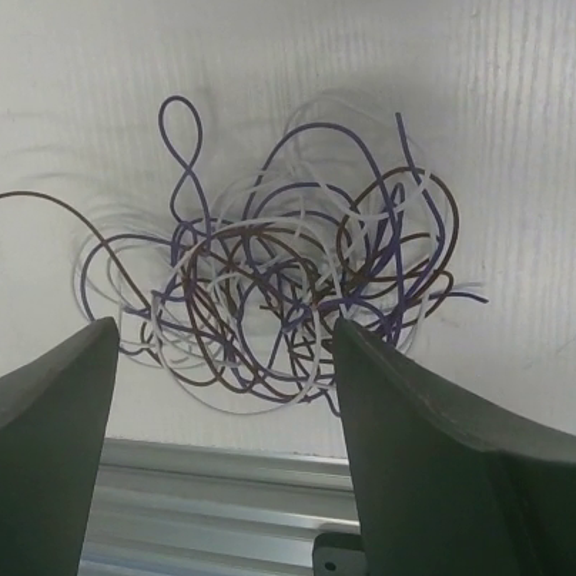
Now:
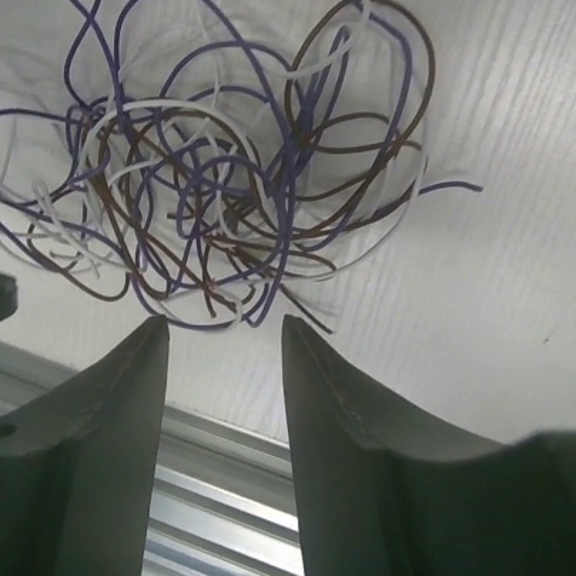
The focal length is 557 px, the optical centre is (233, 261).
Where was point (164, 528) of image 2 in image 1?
[182, 549]
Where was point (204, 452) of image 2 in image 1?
[188, 473]
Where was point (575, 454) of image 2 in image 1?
on the gripper
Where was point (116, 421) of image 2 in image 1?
on the gripper
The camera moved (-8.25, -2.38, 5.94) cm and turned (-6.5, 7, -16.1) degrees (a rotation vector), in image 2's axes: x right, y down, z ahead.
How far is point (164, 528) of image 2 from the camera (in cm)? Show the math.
Match in image 1: (182, 549)
Lens distortion: small
With the camera's turn undone = (182, 549) rotated by (6.5, -7, 16.1) degrees = (49, 446)
Disparity in x = 49 - 164 = -115 px
Pixels from centre = 49 - 233 = -184 px
Depth = (focal length * move right - pixels from centre * move ahead) / disparity = (557 * (-8.25) - (-184) * 5.94) / (-115) = (-4595.25 - (-1092.96)) / (-115) = -3502.29 / (-115) = 30.5 cm
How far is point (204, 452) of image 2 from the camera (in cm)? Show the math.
Match in image 1: (188, 473)
Lens distortion: small
With the camera's turn undone = (188, 473) rotated by (6.5, -7, 16.1) degrees = (74, 378)
Disparity in x = 74 - 204 = -130 px
Pixels from centre = 74 - 233 = -159 px
Depth = (focal length * move right - pixels from centre * move ahead) / disparity = (557 * (-8.25) - (-159) * 5.94) / (-130) = (-4595.25 - (-944.46)) / (-130) = -3650.79 / (-130) = 28.1 cm
